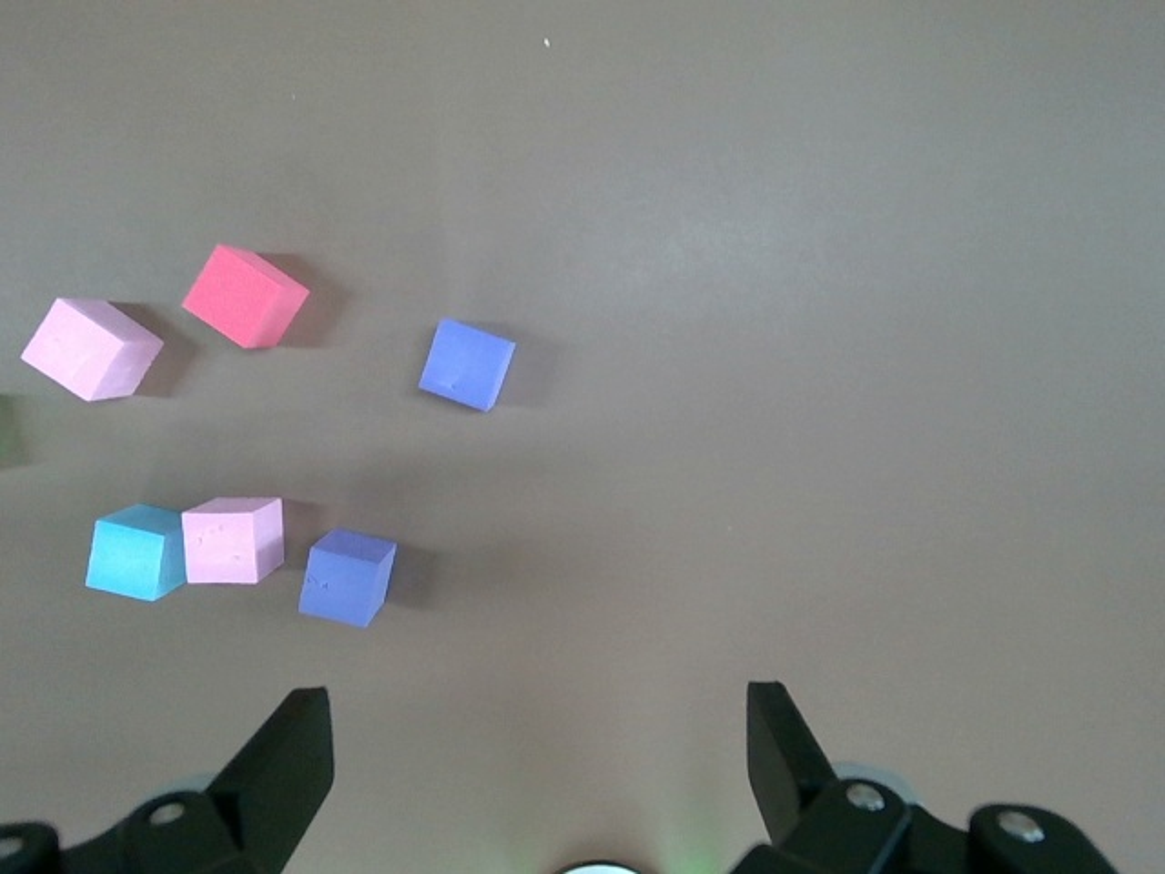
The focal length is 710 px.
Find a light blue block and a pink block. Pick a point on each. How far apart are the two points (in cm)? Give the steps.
Light blue block: at (466, 365), depth ≈ 57.2 cm
Pink block: at (86, 345), depth ≈ 56.8 cm
Offset in the image plane ≈ 31.0 cm
Depth offset = 57.2 - 56.8 = 0.4 cm
Total distance = sqrt(offset in the image plane^2 + depth offset^2) = sqrt(31.0^2 + 0.4^2) = 31.0 cm
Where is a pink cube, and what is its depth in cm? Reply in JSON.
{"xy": [232, 536], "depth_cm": 59.3}
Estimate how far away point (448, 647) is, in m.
0.671
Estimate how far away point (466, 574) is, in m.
0.661
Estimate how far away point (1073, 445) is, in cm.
64.4
